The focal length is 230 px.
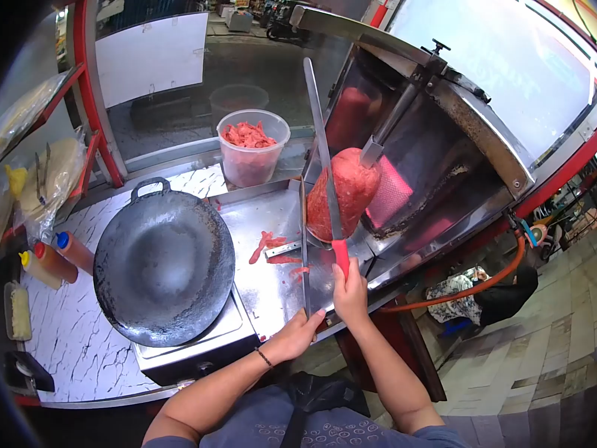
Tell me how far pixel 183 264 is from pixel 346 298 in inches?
12.98

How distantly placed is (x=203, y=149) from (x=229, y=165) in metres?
0.188

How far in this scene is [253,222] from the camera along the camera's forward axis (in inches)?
24.98

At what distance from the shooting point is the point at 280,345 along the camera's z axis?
1.122 ft

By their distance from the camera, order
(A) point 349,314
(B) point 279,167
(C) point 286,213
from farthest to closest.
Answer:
1. (B) point 279,167
2. (C) point 286,213
3. (A) point 349,314

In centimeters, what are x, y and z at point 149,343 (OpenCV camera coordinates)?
(-28.3, 21.2, 31.5)

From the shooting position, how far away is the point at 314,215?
465 millimetres

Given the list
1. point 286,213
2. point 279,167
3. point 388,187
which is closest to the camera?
point 388,187

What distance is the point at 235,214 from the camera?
635 millimetres

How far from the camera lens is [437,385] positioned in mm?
529

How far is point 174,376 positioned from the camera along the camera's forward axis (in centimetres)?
36.4

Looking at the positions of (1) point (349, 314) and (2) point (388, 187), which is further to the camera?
(2) point (388, 187)

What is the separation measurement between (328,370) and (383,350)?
1.167m

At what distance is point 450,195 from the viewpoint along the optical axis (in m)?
0.355

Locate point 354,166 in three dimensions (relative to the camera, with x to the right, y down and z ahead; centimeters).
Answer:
(9.3, -9.9, 37.4)

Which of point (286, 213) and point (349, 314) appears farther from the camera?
point (286, 213)

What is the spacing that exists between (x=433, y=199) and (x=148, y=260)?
1.960 ft

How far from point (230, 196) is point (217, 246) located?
0.808 feet

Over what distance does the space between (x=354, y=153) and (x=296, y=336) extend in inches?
13.17

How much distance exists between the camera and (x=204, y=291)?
0.405m

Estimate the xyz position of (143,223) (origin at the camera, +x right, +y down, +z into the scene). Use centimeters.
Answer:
(-35.2, -0.5, 43.1)

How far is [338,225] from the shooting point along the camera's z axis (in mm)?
415

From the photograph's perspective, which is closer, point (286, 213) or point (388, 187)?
point (388, 187)
